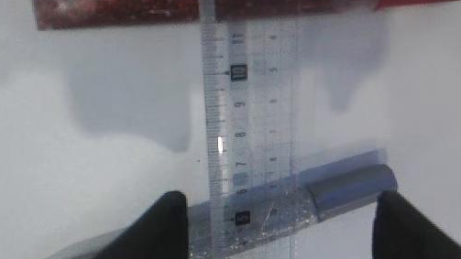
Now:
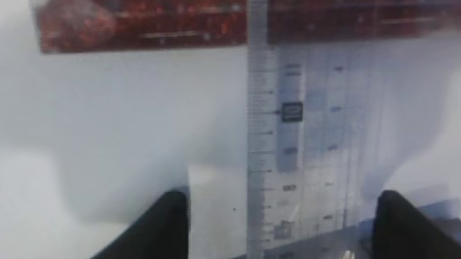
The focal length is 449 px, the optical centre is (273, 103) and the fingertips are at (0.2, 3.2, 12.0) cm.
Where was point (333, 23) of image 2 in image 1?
[265, 0]
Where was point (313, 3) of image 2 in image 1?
out of view
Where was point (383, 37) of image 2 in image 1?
[307, 12]
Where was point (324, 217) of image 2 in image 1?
[270, 159]
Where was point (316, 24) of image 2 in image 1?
[253, 2]
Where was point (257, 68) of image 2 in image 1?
[209, 37]
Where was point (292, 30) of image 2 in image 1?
[235, 7]
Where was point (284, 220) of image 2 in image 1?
[238, 161]
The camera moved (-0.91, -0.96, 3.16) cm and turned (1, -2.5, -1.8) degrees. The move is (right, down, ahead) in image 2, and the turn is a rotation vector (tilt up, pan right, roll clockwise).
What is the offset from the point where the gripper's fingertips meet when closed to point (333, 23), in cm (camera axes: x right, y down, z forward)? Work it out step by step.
Match in image 1: (265, 0)
Lens distortion: small
Without the rotation = (265, 0) rotated by (-1, 2.5, 1.8) degrees = (288, 8)
Parallax in x = 288 - 333 = -45 px
Pixels from centre = 288 - 273 = 15 px
Depth = (focal length * move right - pixels from centre * move ahead) / parallax = (449 * (-0.91) - 15 * 3.16) / (-45) = (-408.59 - 47.4) / (-45) = -455.99 / (-45) = 10.1 cm
Right of the camera = (x - centre x) * depth / focal length = (333 - 273) * 10.1 / 449 = 1.3 cm
Down from the camera = (y - centre y) * depth / focal length = (23 - 103) * 10.1 / 449 = -1.8 cm
Offset = (right, down, depth) - fingertips = (1.3, -1.8, 10.1) - (0.2, 3.2, 12.0) = (1.1, -5.0, -1.9) cm
If I closed now, would that point be between the fingertips? no
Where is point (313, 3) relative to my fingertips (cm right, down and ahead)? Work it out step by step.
Match in image 1: out of view, so can't triangulate
Depth by eye ≈ 10.1 cm
Right of the camera = (x - centre x) * depth / focal length = (313 - 273) * 10.1 / 449 = 0.9 cm
Down from the camera = (y - centre y) * depth / focal length = (3 - 103) * 10.1 / 449 = -2.2 cm
Offset = (right, down, depth) - fingertips = (0.9, -2.2, 10.1) - (0.2, 3.2, 12.0) = (0.7, -5.4, -1.9) cm
If I closed now, would that point be between the fingertips? no
